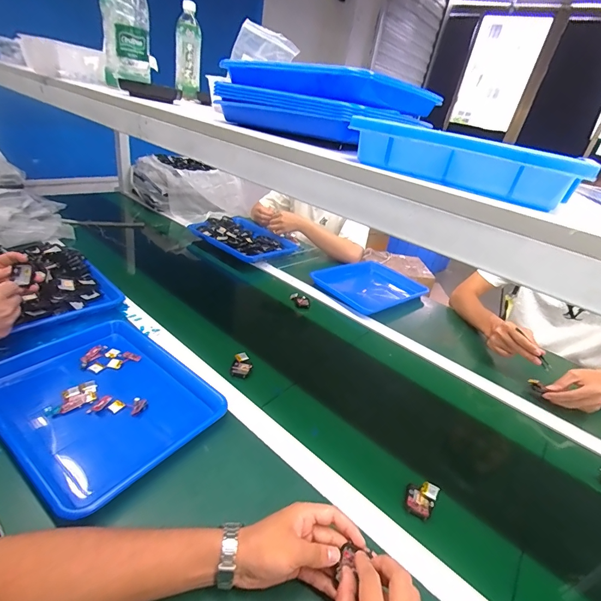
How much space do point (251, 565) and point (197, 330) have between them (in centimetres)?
79.7

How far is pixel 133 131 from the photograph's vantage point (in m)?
0.609

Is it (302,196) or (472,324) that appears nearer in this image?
(302,196)

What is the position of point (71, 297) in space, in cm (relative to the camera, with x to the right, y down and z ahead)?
(-48.8, -0.6, 74.6)

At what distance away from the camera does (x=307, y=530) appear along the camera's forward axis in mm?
389

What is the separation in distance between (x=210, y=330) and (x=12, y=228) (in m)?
0.560

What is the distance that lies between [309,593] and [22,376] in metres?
0.544

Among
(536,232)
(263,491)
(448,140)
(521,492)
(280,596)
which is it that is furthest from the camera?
(521,492)

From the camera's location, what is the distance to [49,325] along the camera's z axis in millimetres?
663

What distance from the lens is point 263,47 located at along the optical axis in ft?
2.037

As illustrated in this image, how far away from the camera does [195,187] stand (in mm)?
1311

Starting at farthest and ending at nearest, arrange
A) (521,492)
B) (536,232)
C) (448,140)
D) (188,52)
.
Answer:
(521,492) → (188,52) → (448,140) → (536,232)

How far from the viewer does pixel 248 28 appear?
580 millimetres

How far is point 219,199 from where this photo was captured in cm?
135.3

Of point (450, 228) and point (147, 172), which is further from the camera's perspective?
point (147, 172)

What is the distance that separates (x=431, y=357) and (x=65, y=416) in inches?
27.56

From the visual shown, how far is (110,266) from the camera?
1.102m

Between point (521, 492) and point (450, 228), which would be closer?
point (450, 228)

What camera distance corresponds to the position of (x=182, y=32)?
0.864 metres

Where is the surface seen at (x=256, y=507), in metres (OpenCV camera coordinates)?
(-0.060, 0.281, 0.475)

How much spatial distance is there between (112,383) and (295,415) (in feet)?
1.024

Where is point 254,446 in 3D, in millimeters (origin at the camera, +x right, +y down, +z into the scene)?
(-70, 224, 538)

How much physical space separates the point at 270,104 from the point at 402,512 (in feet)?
1.878
